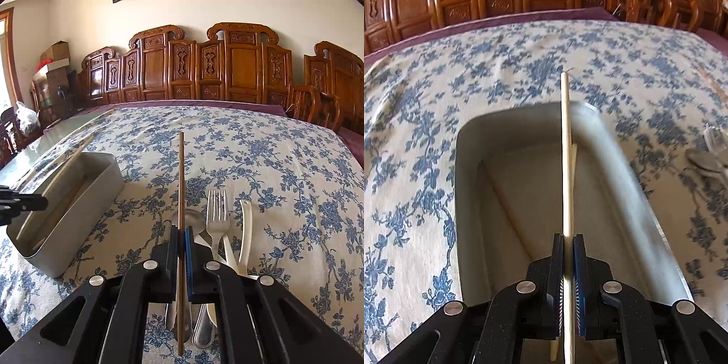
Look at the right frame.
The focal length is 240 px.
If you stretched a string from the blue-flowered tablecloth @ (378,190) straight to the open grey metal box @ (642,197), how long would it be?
26.5 centimeters
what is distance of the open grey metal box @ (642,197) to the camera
14.3 centimeters
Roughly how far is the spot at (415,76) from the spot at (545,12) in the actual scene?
87.0 centimeters
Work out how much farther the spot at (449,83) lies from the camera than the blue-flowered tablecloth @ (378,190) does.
11.6 centimeters
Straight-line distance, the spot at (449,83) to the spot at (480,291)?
32.2 centimeters
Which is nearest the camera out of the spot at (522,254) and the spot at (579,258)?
The spot at (579,258)
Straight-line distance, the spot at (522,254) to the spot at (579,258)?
9.0 centimeters
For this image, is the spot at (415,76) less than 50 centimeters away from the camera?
Yes
